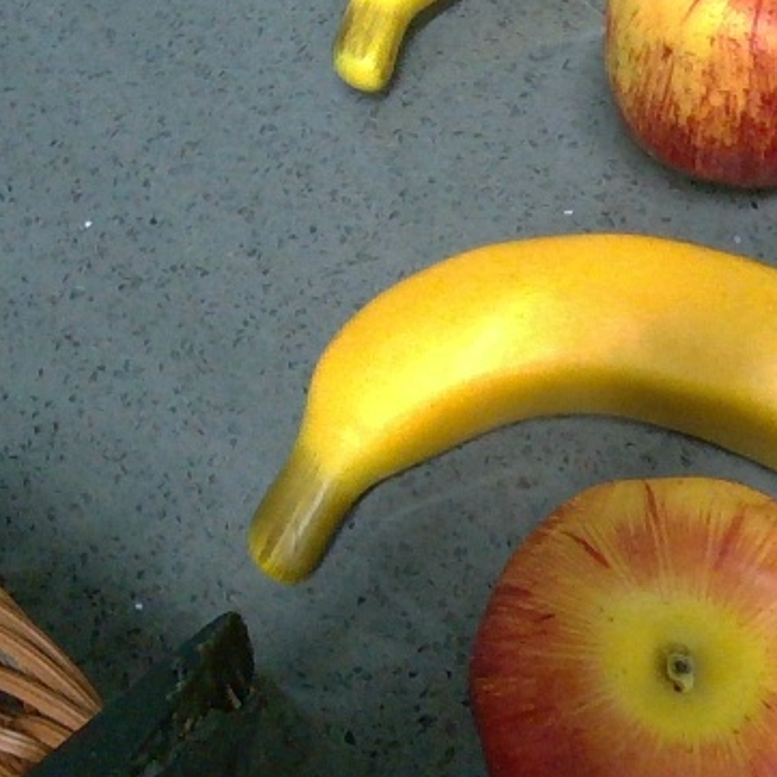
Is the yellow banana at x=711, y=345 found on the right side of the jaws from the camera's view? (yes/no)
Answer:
yes
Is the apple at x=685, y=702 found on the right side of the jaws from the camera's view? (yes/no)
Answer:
yes
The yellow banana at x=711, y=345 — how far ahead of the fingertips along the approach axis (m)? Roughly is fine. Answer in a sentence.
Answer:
Only counting the approach direction, the yellow banana at x=711, y=345 is forward of the fingertip plane by 0.08 metres.
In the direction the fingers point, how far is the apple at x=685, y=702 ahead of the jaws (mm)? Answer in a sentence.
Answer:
To be level with the apple at x=685, y=702, the gripper must still advance 8 millimetres.
